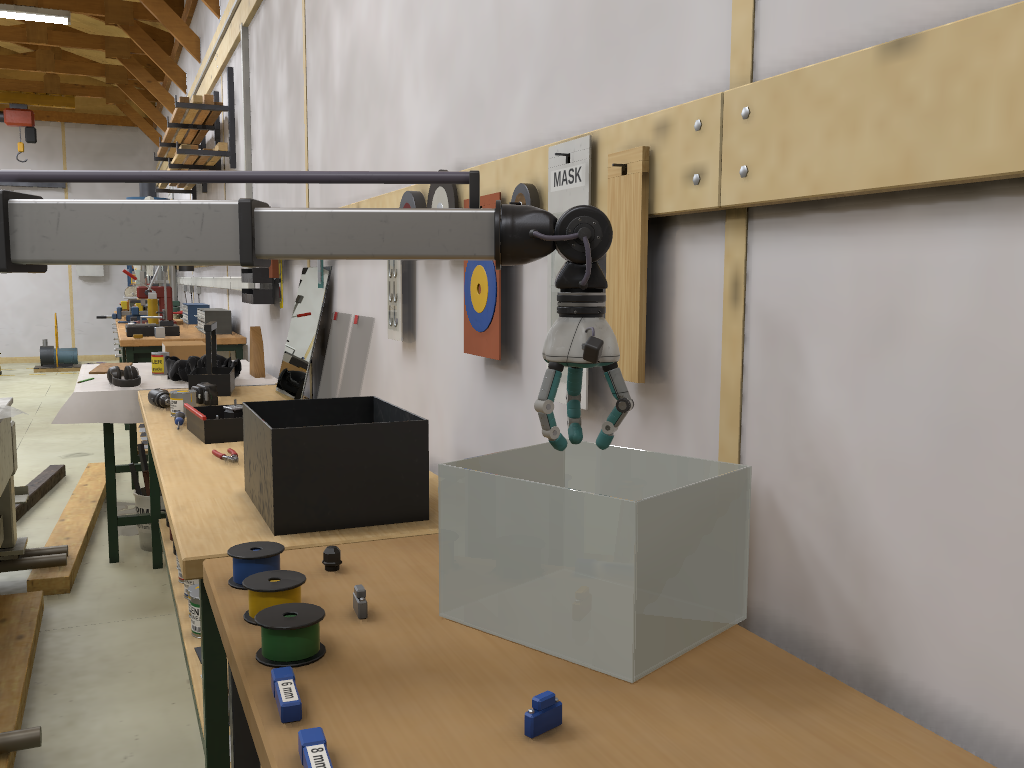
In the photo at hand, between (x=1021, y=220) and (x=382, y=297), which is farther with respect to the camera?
(x=382, y=297)

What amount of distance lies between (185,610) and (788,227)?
92.78 inches

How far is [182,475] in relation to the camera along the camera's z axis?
2227mm

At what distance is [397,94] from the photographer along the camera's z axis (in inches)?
100.36

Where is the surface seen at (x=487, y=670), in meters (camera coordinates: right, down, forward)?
(-0.027, 0.319, 1.030)

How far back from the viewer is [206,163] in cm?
629.3

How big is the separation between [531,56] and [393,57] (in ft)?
3.086

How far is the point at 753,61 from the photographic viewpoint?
3.802ft

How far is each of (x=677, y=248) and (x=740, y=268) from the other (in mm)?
155

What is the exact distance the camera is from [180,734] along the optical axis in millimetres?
2514

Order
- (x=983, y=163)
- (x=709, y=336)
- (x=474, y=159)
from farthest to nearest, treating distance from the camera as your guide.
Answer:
(x=474, y=159), (x=709, y=336), (x=983, y=163)

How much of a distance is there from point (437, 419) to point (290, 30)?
7.730 feet

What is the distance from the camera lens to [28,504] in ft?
16.074

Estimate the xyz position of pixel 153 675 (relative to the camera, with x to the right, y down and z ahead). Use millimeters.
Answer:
(-1117, 908, 2886)

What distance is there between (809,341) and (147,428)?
7.888ft

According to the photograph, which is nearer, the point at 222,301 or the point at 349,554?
the point at 349,554

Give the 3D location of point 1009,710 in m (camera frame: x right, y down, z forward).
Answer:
(0.462, 0.303, 0.860)

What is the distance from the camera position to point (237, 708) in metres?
1.410

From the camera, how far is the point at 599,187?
57.90 inches

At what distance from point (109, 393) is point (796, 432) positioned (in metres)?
3.433

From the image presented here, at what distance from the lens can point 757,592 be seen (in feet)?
3.918

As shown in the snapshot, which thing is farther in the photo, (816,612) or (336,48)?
(336,48)

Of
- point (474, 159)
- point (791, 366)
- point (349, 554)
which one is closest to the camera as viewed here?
point (791, 366)
